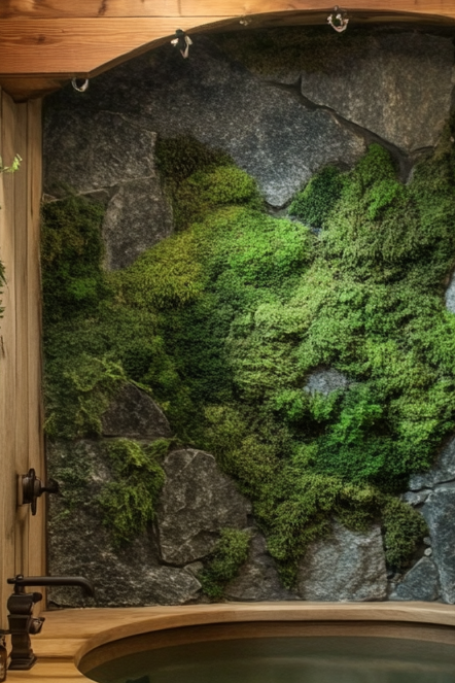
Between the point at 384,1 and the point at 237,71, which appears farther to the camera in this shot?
the point at 237,71

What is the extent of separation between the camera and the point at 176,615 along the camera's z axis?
290 centimetres

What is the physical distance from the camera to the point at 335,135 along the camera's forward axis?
3.06 metres

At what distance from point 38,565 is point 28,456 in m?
0.33

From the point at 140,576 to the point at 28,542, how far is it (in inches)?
14.2

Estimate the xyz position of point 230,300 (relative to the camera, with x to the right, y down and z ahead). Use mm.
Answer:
(9, -121, 3052)

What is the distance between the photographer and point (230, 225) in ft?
10.1

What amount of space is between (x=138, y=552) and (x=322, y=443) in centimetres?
64

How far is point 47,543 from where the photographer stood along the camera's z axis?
304cm

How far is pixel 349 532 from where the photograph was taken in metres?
3.00

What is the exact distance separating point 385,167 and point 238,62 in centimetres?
54

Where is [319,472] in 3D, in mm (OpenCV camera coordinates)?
(274, 389, 3010)

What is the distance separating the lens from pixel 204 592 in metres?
3.00

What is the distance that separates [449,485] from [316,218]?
880mm

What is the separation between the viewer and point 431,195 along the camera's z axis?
118 inches

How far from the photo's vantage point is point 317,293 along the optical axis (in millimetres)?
3028

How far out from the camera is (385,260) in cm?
301

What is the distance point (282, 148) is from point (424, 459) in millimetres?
1016

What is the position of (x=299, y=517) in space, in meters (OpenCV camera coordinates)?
(0.21, 0.52, 2.99)
